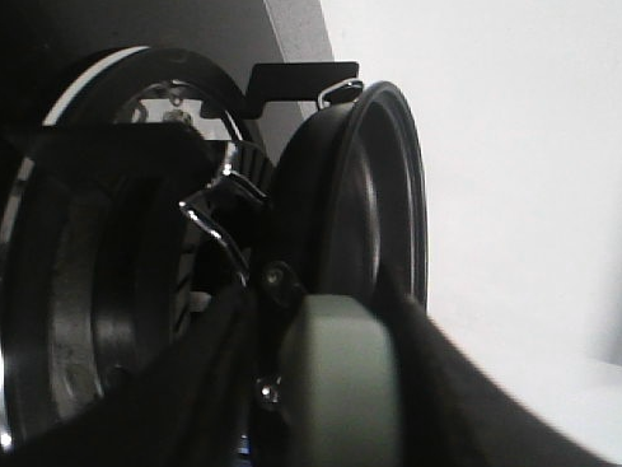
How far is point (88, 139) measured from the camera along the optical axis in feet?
0.492

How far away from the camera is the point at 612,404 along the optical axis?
2.846 ft

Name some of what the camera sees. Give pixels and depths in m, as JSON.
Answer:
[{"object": "pan", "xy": [361, 197], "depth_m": 0.255}]

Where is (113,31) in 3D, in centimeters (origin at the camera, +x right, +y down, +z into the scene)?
(-6.7, -6.9, 21.1)

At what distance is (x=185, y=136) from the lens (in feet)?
0.473

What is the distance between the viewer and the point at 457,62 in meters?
0.446

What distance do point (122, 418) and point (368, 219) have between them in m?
0.195

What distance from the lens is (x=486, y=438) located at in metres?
0.072

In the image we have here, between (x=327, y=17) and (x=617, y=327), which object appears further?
(x=617, y=327)

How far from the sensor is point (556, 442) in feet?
0.240

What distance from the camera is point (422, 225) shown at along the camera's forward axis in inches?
11.29

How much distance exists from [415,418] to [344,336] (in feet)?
0.055

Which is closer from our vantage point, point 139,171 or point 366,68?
point 139,171

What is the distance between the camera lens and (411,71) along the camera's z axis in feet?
1.515

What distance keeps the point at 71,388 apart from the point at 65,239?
44 millimetres

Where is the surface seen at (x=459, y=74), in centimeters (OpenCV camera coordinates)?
(11.0, -11.7, 45.5)

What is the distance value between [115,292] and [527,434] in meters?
0.145

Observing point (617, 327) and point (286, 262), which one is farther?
point (617, 327)
